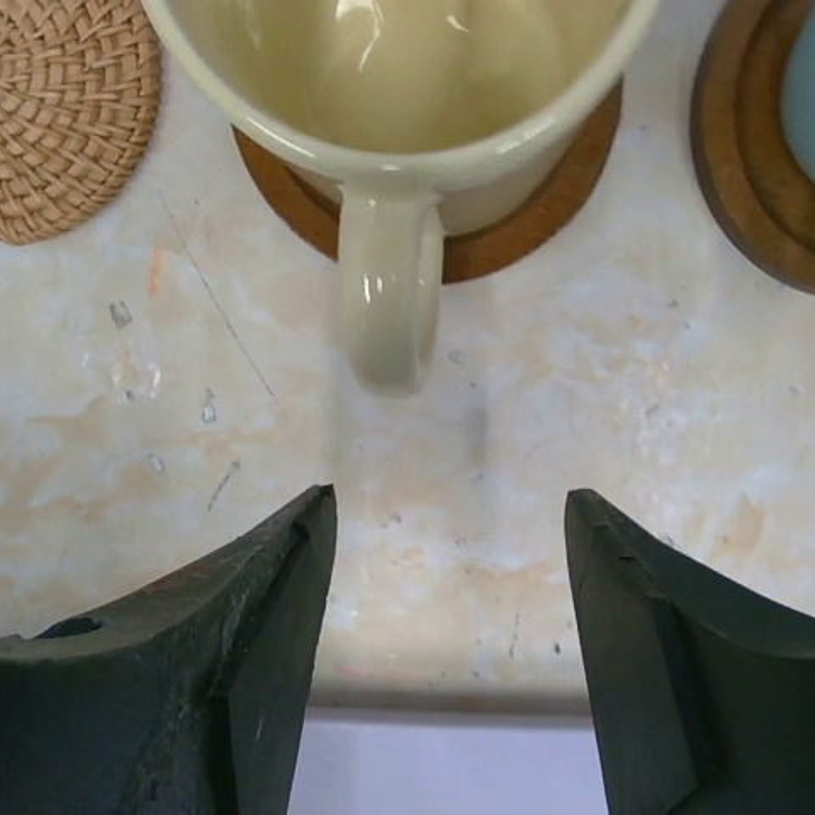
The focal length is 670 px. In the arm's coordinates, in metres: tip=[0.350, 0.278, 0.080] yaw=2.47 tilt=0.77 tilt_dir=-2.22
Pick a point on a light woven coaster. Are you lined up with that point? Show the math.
Light woven coaster: pixel (39, 85)
Spot straight below the gripper: (456, 458)
Gap right in the picture ≈ -0.118 m
Gap up in the picture ≈ 0.107 m
Picture right, in the arm's axes = (cos(yaw), sin(yaw)) = (cos(2.47), sin(2.47)) = (-0.783, 0.622)
Picture up, in the arm's axes = (-sin(yaw), cos(yaw)) = (-0.622, -0.783)
Move = gap right · picture right + gap up · picture up = -0.118 · (-0.783, 0.622) + 0.107 · (-0.622, -0.783) = (0.026, -0.157) m
Target = tip + move = (0.350, 0.278) + (0.026, -0.157) = (0.376, 0.121) m
Length of the move = √(0.026² + (-0.157)²) = 0.159 m
Lined up (within 0.02 m)? 0.159 ≥ 0.02, so no
